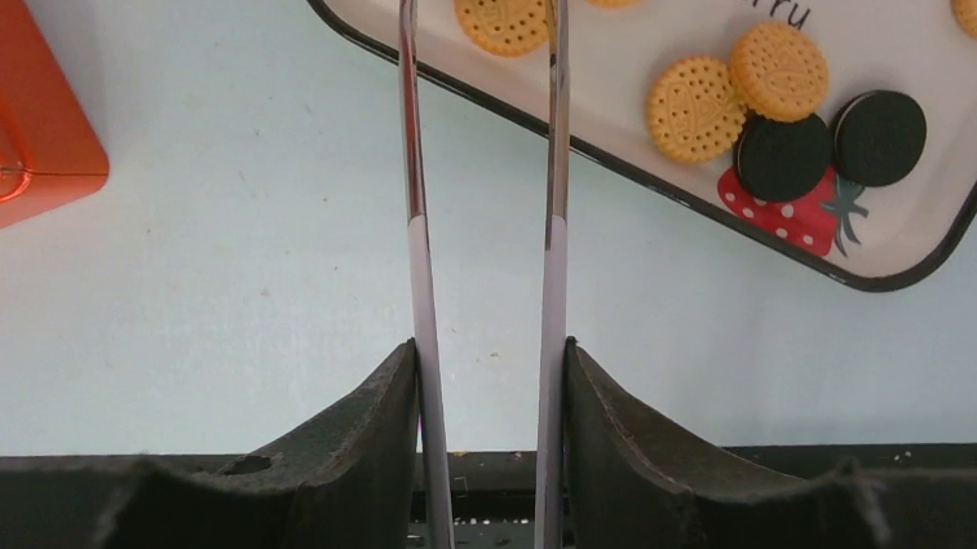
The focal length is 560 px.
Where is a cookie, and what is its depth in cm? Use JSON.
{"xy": [693, 106], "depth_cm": 26.0}
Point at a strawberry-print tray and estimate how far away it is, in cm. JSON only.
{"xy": [875, 238], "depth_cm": 29.4}
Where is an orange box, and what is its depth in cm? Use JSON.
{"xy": [0, 61], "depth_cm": 20.9}
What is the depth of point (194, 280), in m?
0.271
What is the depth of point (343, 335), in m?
0.284
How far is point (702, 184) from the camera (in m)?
0.277
